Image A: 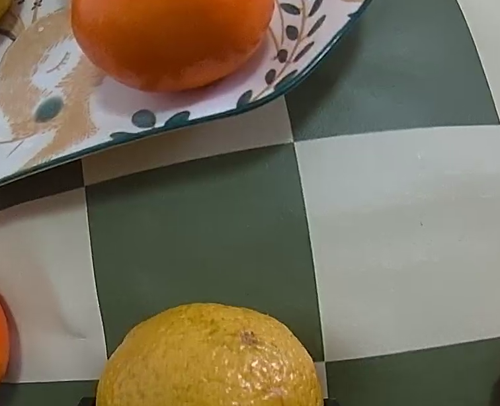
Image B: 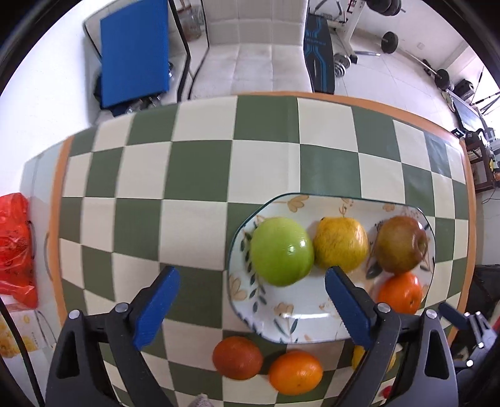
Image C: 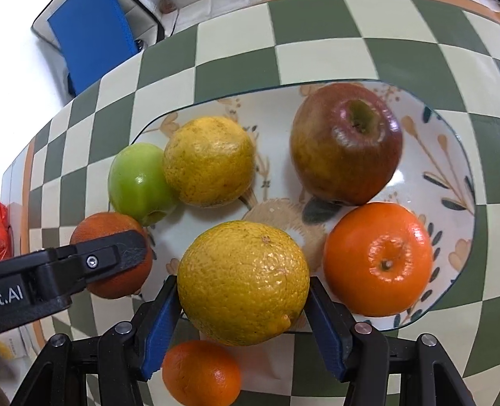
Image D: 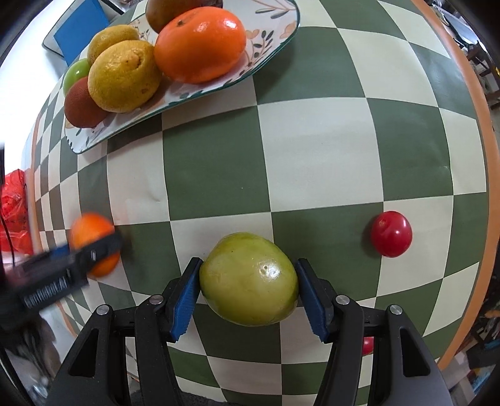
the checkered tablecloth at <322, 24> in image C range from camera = 165 millimeters
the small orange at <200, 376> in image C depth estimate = 126 millimeters
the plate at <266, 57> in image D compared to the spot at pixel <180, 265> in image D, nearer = the plate at <266, 57> in image D
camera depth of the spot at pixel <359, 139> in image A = 135 millimeters
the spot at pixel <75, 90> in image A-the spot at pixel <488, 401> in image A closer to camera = the spot at pixel <488, 401> in image A
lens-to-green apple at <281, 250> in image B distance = 144 millimeters
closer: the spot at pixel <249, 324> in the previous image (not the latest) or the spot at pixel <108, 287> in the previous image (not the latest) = the spot at pixel <249, 324> in the previous image (not the latest)
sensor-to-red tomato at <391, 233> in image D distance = 90 millimeters
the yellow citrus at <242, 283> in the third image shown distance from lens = 83 millimeters
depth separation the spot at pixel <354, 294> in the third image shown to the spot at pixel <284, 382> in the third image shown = 51 millimeters
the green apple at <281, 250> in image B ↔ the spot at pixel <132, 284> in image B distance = 195 millimeters
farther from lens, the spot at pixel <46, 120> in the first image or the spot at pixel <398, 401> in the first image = the spot at pixel <46, 120> in the first image
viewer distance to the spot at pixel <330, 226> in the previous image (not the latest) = 146 millimeters
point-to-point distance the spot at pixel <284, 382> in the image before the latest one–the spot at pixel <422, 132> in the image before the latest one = 208 millimeters
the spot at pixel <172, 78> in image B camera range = 557 millimeters
